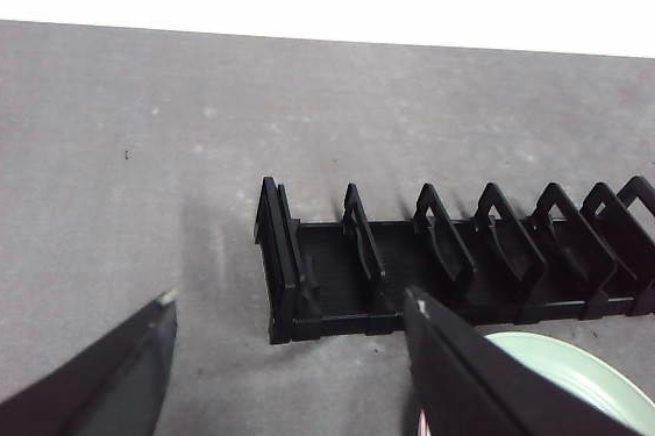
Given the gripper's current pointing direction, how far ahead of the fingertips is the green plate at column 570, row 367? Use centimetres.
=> 25.1 cm
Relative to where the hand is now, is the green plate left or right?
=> right
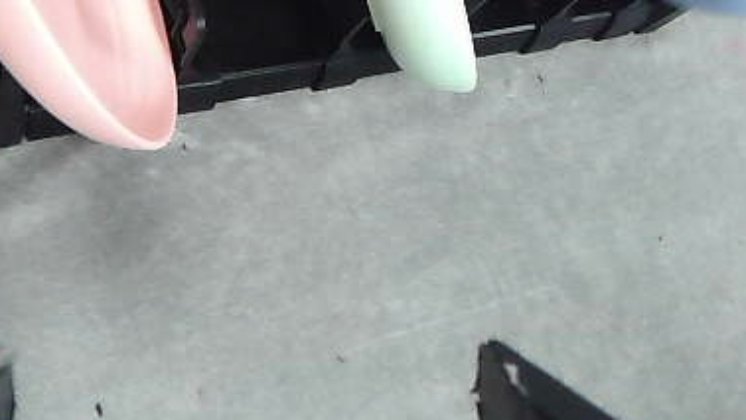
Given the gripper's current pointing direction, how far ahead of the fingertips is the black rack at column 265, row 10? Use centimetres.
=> 33.0 cm
